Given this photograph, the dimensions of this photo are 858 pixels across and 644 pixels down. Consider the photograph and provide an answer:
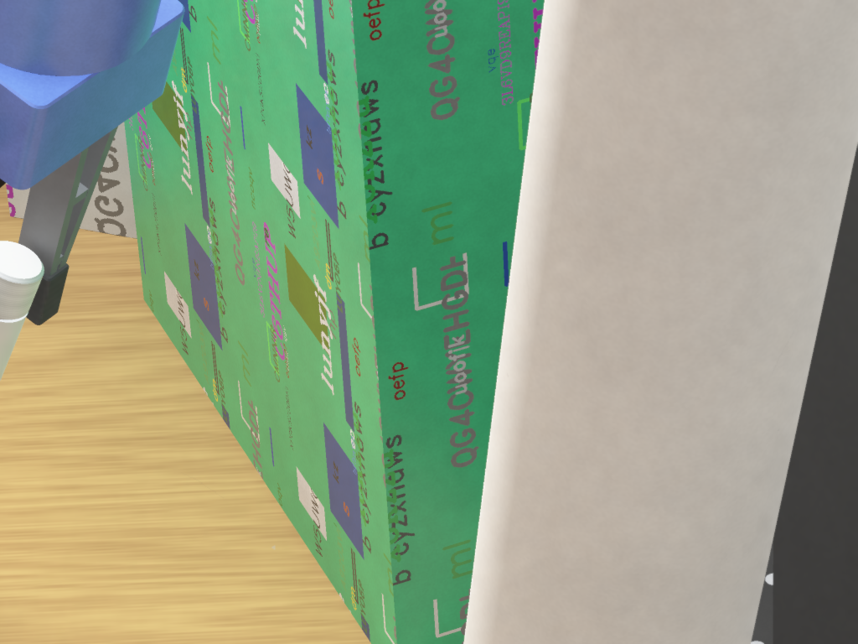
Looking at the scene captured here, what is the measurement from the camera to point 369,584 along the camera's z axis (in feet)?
3.825

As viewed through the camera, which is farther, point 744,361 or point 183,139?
point 183,139

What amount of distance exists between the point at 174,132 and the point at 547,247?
23.14 inches

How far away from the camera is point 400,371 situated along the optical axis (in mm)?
1102

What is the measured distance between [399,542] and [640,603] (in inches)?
16.90

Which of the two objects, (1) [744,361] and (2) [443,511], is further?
(2) [443,511]

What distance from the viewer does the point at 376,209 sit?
3.507 feet

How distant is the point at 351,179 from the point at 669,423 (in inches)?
16.13

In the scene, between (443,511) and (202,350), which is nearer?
(443,511)

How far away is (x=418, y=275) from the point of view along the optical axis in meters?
1.087

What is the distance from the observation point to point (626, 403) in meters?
0.670

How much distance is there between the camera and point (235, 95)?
115.9cm

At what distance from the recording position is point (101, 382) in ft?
4.255

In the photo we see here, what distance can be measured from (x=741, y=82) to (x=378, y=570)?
21.85 inches

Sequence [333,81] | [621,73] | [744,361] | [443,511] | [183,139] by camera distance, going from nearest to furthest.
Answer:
[621,73] < [744,361] < [333,81] < [443,511] < [183,139]

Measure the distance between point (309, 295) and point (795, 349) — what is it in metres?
0.479

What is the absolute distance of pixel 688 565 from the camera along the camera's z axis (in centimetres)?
70.2

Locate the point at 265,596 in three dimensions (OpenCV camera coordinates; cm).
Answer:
(-4.9, 8.3, 120.4)

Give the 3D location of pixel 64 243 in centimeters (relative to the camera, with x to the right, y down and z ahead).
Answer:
(-10.0, -2.2, 109.9)

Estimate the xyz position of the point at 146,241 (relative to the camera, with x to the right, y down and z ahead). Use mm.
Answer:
(-93, -26, 1308)

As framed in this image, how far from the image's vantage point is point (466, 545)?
1.146 metres

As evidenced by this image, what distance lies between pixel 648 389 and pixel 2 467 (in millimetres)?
622

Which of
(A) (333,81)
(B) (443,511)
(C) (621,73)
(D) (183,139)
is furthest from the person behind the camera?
(D) (183,139)
